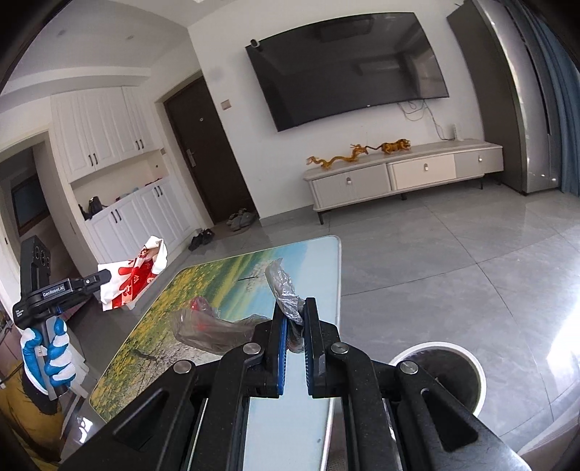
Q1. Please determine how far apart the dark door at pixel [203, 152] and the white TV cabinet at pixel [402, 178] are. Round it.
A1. 2.4 meters

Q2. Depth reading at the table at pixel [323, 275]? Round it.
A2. 0.5 meters

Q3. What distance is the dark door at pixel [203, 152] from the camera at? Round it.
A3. 2.6 meters

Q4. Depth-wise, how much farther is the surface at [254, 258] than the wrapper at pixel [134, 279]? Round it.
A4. 0.4 meters

